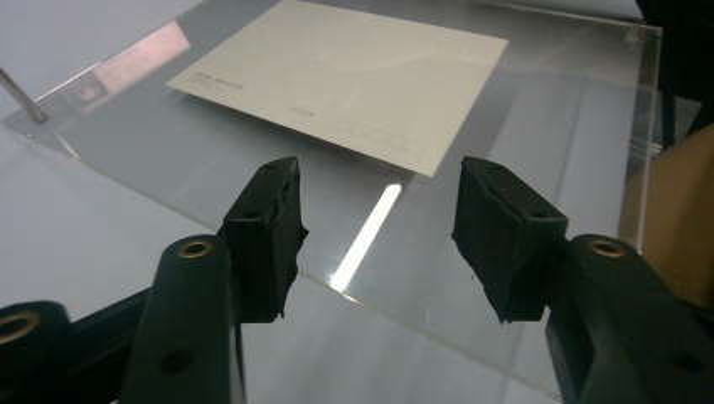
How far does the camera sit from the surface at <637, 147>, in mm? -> 251 mm
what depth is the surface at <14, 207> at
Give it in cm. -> 18.8 cm
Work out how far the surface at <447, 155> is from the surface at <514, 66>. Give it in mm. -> 123 mm
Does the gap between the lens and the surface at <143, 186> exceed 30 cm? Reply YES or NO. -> NO
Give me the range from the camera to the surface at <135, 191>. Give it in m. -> 0.199 m
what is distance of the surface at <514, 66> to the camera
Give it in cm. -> 29.4 cm
